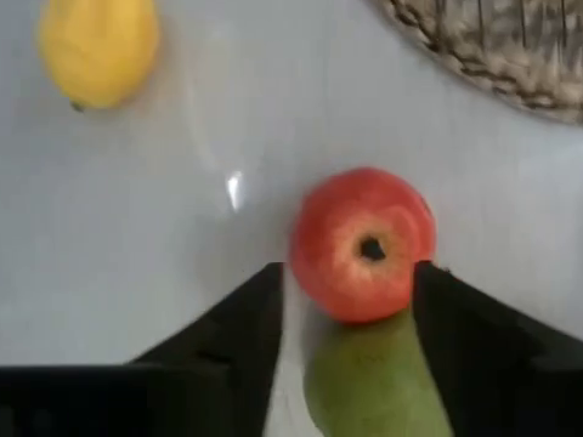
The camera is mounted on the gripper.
**Question:** Looking at this photo, is point (553,182) or the green pear at (366,382) farther from where the picture was taken? Answer in a sentence.
**Answer:** Depth comparison of point (553,182) and the green pear at (366,382): the farther is point (553,182).

**Question:** Looking at this photo, is point (160,151) or the red apple at (362,243) farther from where the picture was taken? Answer in a sentence.
**Answer:** Depth comparison of point (160,151) and the red apple at (362,243): the farther is point (160,151).

**Question:** Looking at this photo, is point (170,35) or point (230,310) farther from where the picture was taken? Answer in a sentence.
**Answer:** Depth comparison of point (170,35) and point (230,310): the farther is point (170,35).

**Question:** Tell me how far it is between the red apple at (362,243) and the green pear at (366,382). Answer in a sentence.
**Answer:** As the crow flies, the red apple at (362,243) to the green pear at (366,382) is 6.1 cm.

**Question:** Is point (33,146) nearer than 14 cm to the camera or not?
**Answer:** no

**Question:** Guess how far point (290,101) is from the lens. Answer in a sentence.
**Answer:** Relative to the camera, point (290,101) sits at a depth of 22.6 cm.

